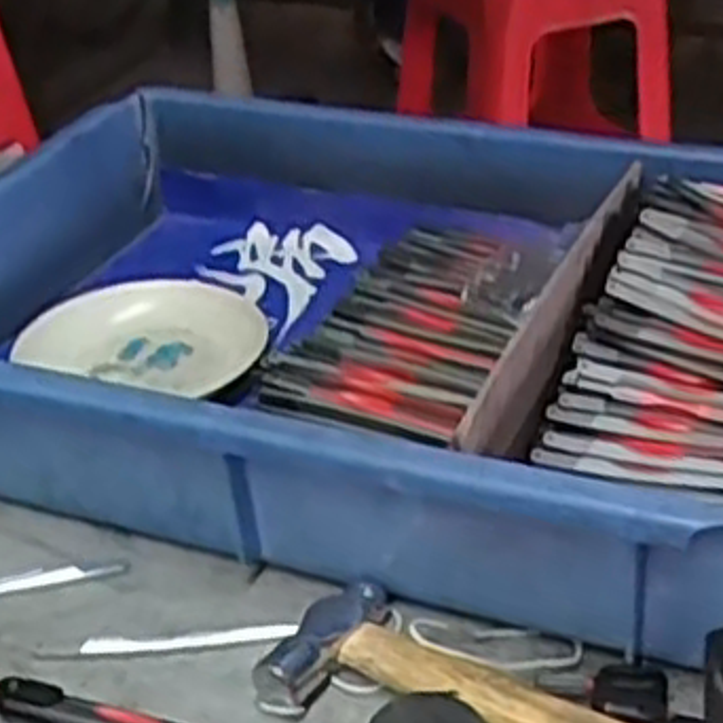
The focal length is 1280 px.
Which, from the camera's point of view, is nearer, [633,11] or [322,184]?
[322,184]

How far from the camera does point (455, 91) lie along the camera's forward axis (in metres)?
2.174

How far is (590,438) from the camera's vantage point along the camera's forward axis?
0.528 m

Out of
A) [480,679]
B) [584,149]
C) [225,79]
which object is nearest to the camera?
[480,679]

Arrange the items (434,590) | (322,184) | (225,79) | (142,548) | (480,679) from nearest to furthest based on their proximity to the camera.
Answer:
(480,679) < (434,590) < (142,548) < (322,184) < (225,79)

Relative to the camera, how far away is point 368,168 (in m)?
0.703

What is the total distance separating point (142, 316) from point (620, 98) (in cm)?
162.9

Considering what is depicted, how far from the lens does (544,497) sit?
39.9cm

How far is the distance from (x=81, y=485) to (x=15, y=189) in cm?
19.5

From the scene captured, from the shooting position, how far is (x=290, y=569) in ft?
1.600

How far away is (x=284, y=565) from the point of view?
484 millimetres

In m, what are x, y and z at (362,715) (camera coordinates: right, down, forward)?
(0.000, 0.121, 0.428)

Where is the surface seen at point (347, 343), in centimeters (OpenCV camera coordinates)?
(-0.6, -0.8, 58.7)

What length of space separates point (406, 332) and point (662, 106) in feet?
5.819

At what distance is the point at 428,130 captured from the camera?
0.677 m

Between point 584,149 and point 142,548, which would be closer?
point 142,548

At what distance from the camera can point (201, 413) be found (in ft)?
1.468

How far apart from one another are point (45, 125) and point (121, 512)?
1.994 metres

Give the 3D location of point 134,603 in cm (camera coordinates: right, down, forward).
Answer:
(-8.8, 9.3, 48.7)

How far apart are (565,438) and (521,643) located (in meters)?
0.108

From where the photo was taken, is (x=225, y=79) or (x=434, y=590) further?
(x=225, y=79)

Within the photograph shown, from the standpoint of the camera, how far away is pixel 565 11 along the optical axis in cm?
182.4

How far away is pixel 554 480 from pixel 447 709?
0.082m
